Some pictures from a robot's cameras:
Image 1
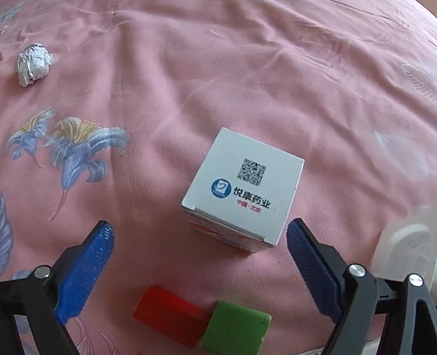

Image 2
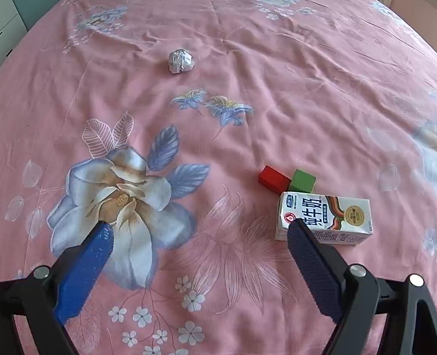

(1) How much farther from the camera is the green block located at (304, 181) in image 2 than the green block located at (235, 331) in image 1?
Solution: 18.0 centimetres
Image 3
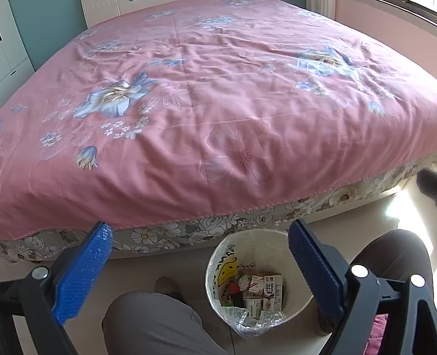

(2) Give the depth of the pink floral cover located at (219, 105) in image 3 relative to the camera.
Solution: 44.2 centimetres
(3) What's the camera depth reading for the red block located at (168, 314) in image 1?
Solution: 11.1 centimetres
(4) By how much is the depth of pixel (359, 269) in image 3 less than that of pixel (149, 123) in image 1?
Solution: 9.3 centimetres
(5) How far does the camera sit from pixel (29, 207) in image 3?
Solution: 37.3 centimetres
